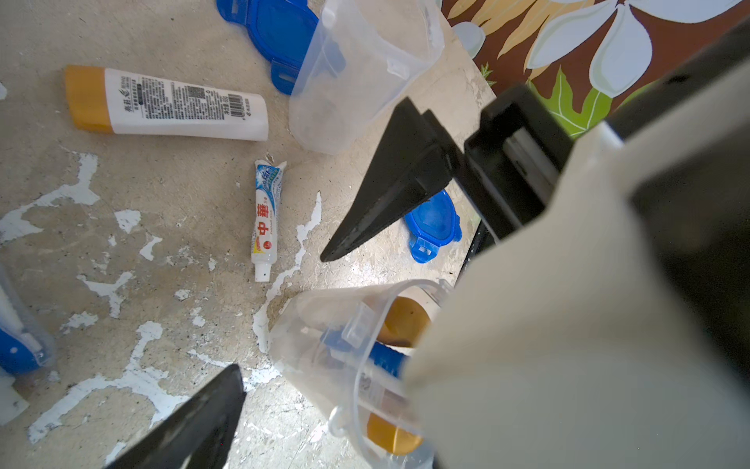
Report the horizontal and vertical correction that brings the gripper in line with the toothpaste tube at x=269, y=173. 3.5in to the left, 1.1in up.
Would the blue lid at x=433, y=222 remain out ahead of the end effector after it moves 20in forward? Nope.
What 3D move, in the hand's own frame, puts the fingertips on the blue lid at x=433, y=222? 3.0in to the right, 2.0in down, 9.4in forward.
